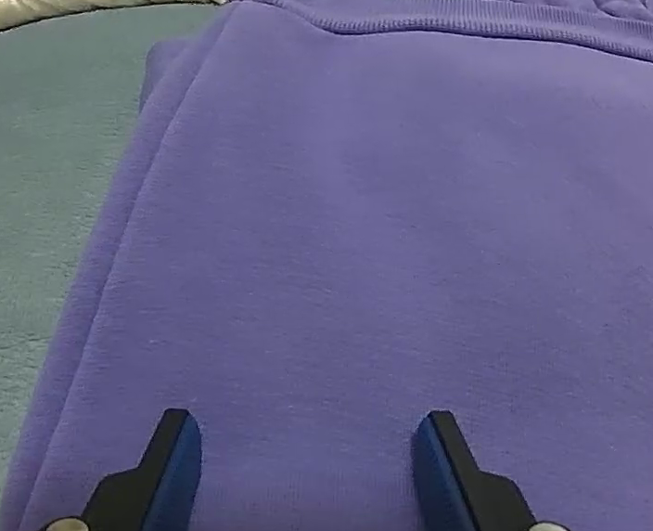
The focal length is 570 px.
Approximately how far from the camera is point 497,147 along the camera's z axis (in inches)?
6.24

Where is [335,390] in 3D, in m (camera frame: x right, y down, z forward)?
(0.002, 0.026, 0.117)

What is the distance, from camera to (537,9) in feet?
0.676

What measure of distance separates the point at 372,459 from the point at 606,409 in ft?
0.177

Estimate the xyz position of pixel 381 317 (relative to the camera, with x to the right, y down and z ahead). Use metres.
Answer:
(0.012, 0.012, 0.127)

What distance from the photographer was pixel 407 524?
0.329 feet

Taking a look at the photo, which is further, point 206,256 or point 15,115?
point 15,115

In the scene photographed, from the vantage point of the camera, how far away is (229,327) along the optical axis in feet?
0.411

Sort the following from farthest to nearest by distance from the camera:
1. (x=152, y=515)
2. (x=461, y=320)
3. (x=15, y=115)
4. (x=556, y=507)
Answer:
(x=15, y=115) > (x=461, y=320) > (x=556, y=507) > (x=152, y=515)

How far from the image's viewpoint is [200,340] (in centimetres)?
12.3

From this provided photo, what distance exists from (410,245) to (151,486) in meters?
0.083

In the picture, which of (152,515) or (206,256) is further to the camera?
(206,256)

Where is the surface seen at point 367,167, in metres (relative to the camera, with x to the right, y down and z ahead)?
(0.011, -0.027, 0.154)

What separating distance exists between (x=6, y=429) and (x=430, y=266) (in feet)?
0.378

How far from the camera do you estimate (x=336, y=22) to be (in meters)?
0.200

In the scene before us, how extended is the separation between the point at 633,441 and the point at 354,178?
3.80 inches

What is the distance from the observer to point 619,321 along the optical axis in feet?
0.412

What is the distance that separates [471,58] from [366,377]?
0.124 metres

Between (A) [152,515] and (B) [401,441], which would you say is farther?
(B) [401,441]

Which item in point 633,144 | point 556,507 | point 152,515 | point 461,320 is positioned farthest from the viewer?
point 633,144

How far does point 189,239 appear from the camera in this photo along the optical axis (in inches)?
5.43

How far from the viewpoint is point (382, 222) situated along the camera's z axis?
0.469ft

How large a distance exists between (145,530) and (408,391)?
0.204ft
